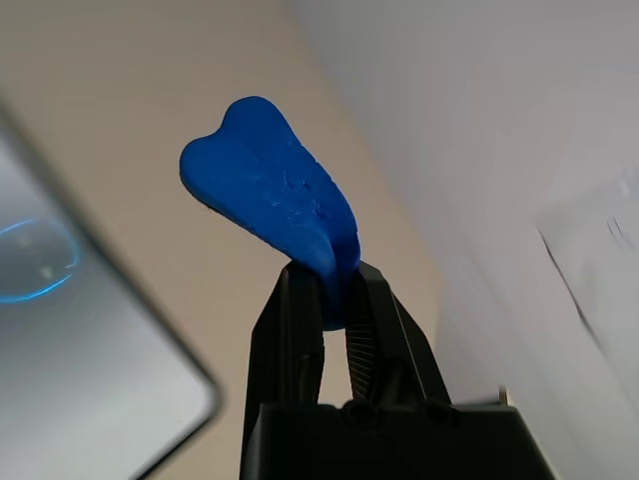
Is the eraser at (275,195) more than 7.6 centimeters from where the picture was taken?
Yes.
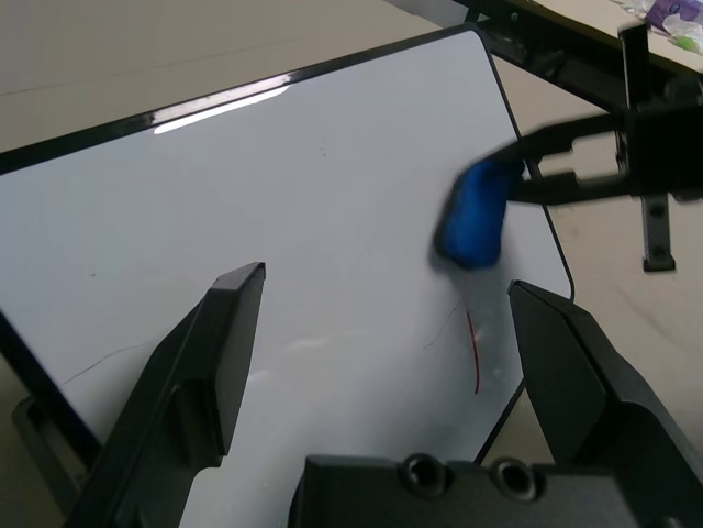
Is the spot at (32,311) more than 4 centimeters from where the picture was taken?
Yes.
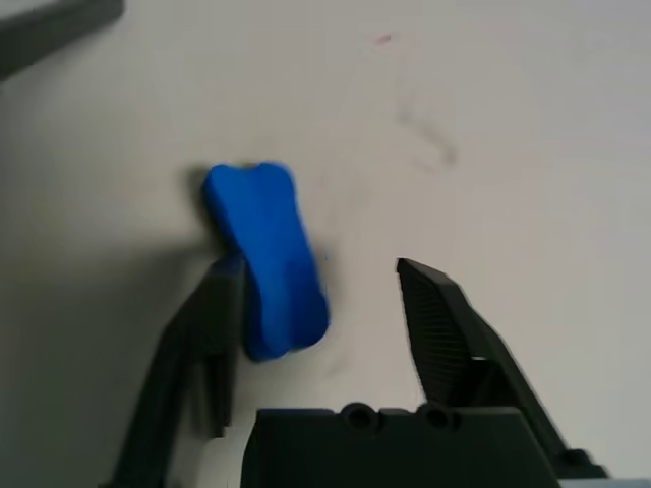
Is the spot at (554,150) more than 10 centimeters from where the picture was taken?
Yes.
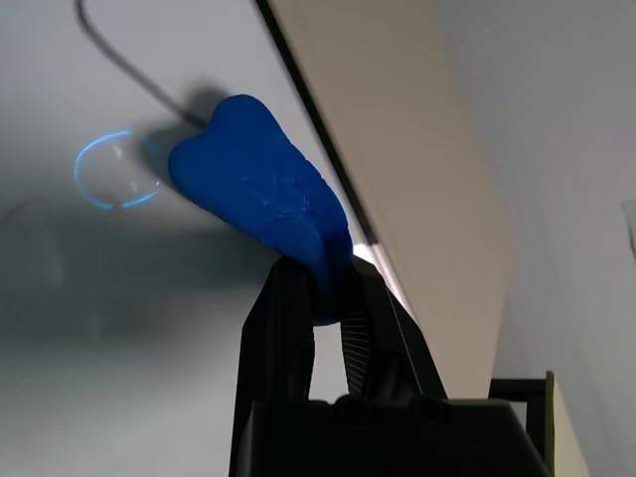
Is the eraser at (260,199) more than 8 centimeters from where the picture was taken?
Yes.
